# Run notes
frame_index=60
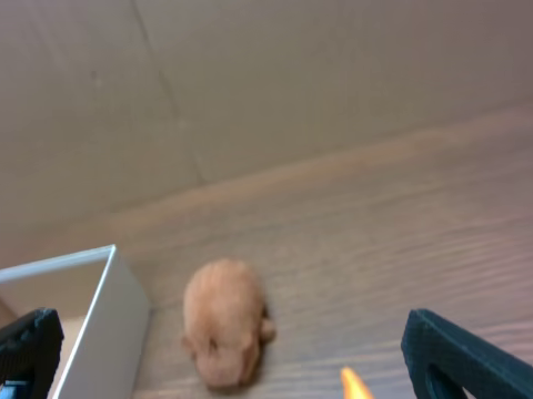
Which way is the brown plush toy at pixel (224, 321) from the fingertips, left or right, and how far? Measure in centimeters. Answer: 0.3 centimetres left.
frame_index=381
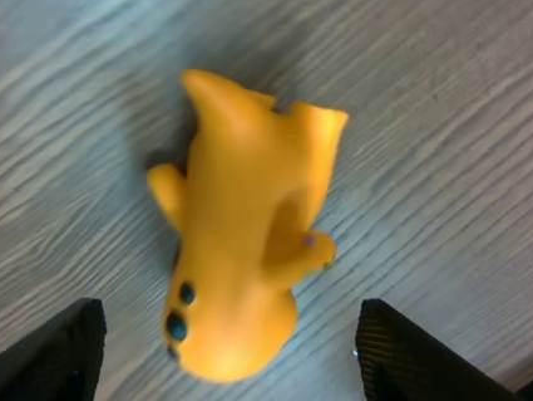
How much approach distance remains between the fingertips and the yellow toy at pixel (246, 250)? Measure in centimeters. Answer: Around 6.4 centimetres.
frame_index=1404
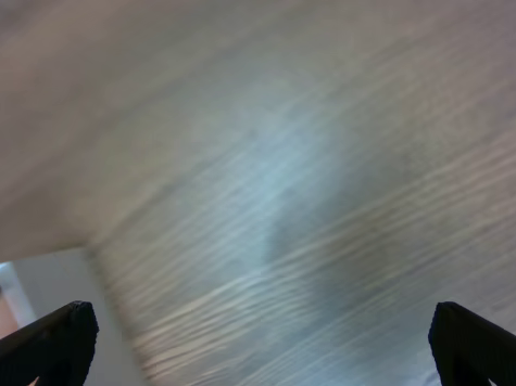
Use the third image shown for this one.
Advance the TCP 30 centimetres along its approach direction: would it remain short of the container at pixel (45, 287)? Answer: No.
